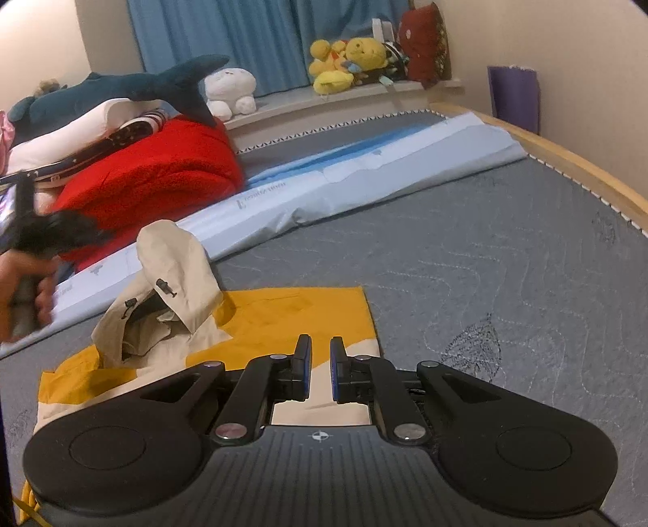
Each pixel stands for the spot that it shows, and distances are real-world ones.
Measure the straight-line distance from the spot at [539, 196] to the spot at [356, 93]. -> Roughly 833mm.
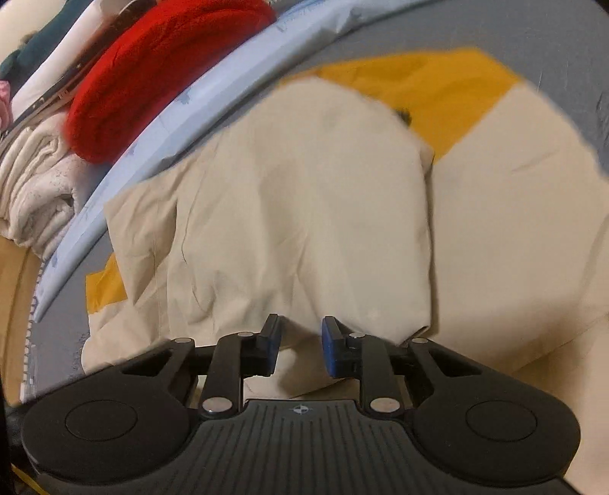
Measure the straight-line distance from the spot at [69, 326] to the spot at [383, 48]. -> Roughly 770mm.
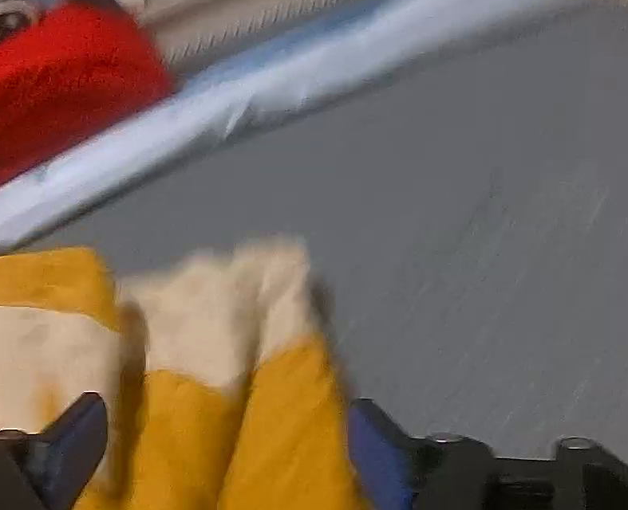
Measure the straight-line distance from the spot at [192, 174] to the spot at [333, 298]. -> Roughly 369mm.
